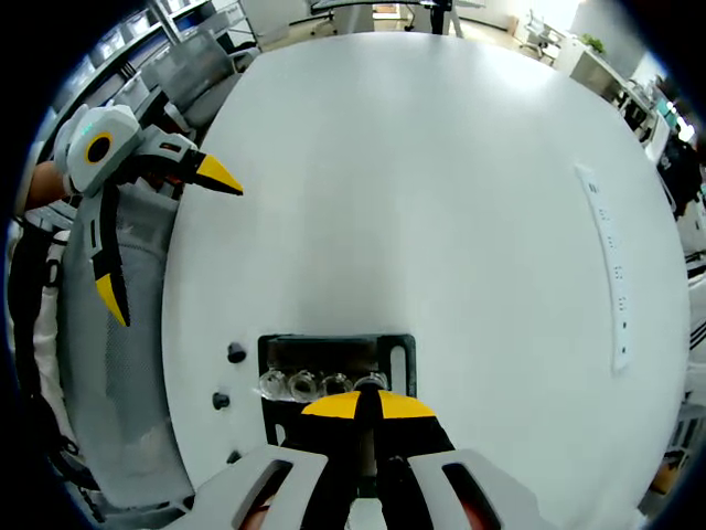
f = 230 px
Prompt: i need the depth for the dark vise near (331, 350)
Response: 15.0 centimeters

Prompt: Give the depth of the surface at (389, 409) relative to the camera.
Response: 8.7 centimeters

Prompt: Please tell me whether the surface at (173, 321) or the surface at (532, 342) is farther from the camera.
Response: the surface at (173, 321)

